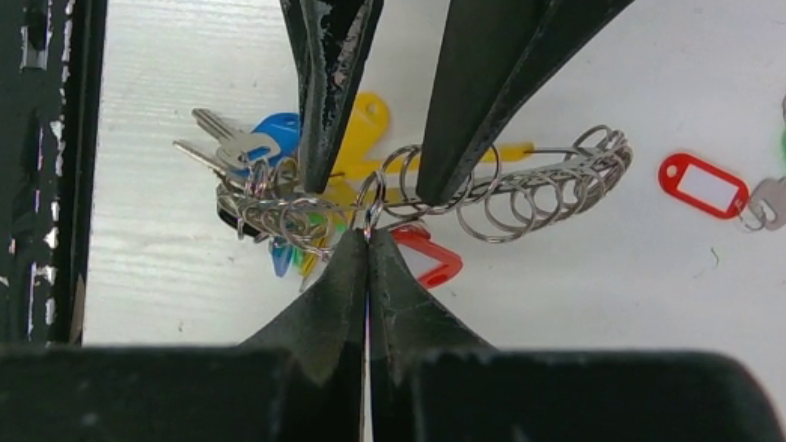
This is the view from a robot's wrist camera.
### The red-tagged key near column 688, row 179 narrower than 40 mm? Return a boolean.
True

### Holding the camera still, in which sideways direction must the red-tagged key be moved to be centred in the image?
left

